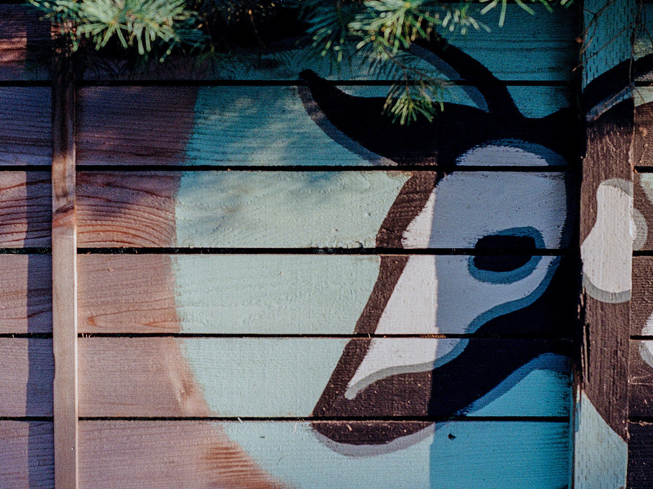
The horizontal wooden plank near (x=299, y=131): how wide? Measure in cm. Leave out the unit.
12.7
